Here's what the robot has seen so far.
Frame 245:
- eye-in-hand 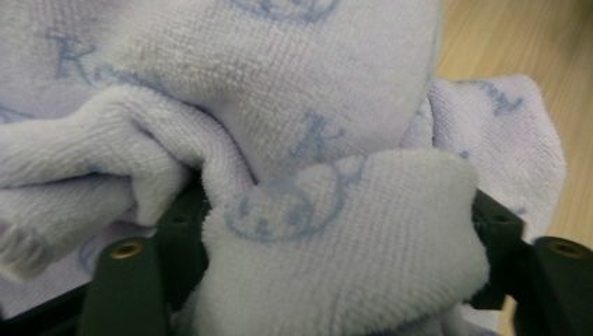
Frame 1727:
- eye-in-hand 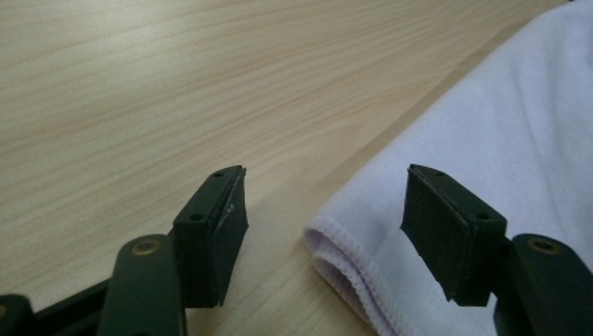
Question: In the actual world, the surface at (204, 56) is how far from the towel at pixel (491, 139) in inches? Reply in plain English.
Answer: Around 6.5 in.

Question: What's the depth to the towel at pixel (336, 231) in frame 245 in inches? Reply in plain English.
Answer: It's 2.3 in away.

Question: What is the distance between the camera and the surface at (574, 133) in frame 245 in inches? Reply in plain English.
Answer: Around 7.0 in.

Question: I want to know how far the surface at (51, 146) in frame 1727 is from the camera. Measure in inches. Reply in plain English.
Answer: 4.7 in.

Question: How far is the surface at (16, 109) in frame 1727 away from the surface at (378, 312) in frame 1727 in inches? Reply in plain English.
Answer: They're about 6.2 in apart.

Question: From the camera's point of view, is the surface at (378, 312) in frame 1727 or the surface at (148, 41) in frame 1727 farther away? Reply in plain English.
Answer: The surface at (148, 41) in frame 1727 is further away.

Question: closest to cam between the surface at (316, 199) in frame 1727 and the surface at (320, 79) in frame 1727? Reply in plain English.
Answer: The surface at (316, 199) in frame 1727.

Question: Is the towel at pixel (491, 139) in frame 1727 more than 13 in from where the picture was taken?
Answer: no

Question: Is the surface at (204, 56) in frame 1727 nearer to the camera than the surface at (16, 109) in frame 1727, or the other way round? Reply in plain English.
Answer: The surface at (16, 109) in frame 1727, I think.

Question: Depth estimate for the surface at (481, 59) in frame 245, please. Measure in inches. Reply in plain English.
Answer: Roughly 6.9 in.

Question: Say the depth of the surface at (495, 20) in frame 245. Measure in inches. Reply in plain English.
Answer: Around 7.4 in.

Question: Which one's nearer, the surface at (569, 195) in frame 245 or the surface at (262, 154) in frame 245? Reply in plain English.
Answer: It looks like the surface at (262, 154) in frame 245 is nearer.

